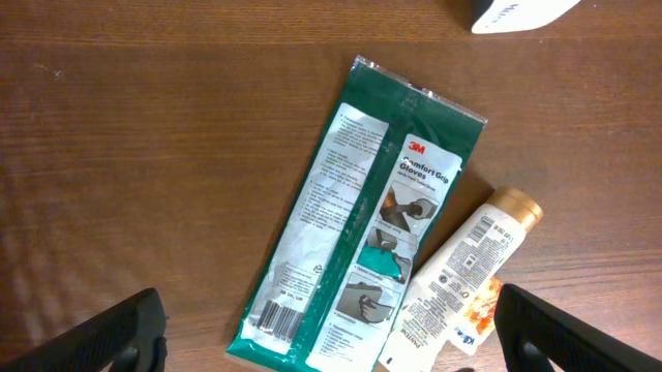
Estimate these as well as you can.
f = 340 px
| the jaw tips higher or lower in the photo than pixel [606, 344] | higher |
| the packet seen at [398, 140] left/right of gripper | right |
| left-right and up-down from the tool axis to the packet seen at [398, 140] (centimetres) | 6.3 to the right and 2.8 down |
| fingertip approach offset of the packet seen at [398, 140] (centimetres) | 23.4 |
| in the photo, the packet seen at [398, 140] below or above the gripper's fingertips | above |
